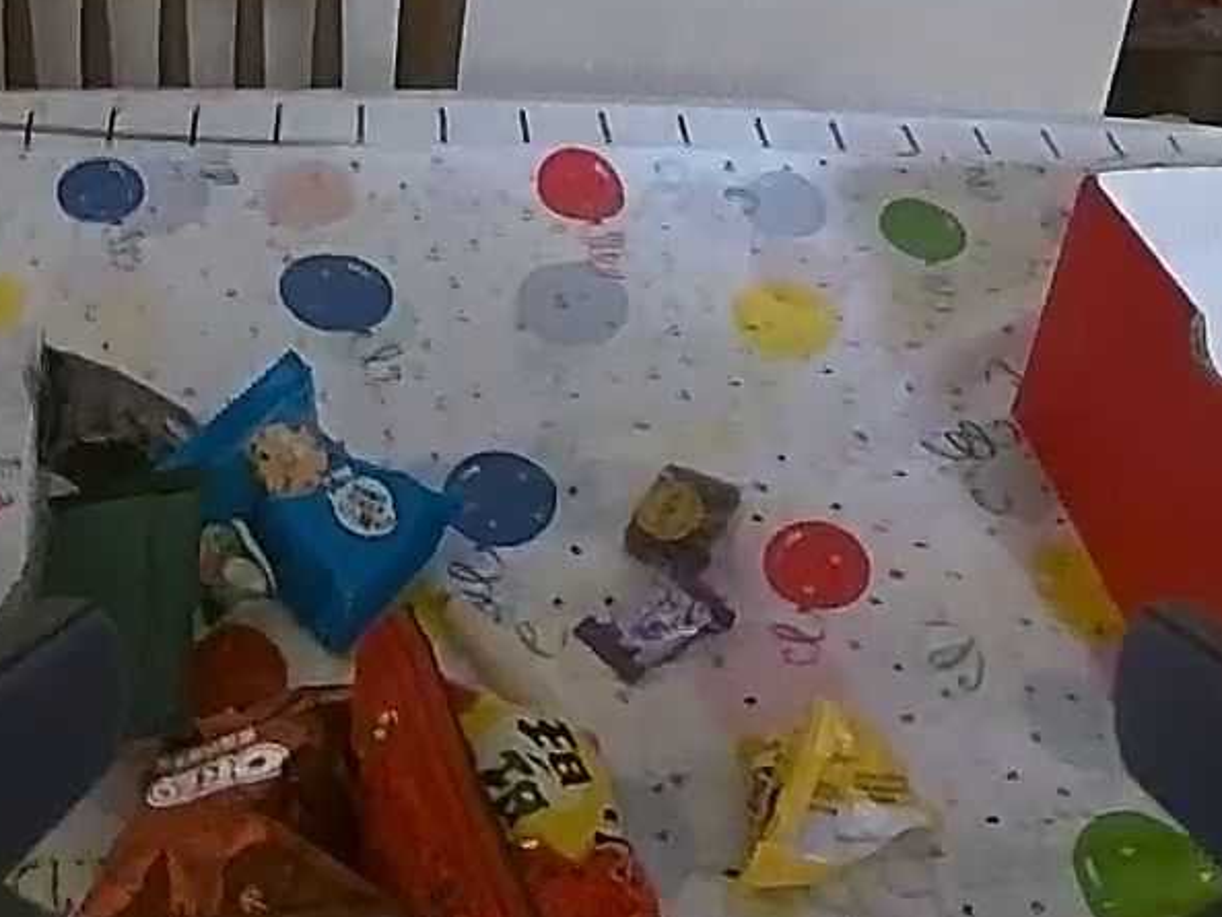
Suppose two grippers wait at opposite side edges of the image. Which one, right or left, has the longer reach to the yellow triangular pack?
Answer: left
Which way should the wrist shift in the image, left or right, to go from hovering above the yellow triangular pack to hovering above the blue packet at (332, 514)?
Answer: left
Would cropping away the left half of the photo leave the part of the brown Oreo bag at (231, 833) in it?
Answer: no
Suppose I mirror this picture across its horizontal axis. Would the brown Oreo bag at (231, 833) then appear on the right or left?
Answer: left
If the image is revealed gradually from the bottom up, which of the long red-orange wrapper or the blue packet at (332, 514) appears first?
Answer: the long red-orange wrapper
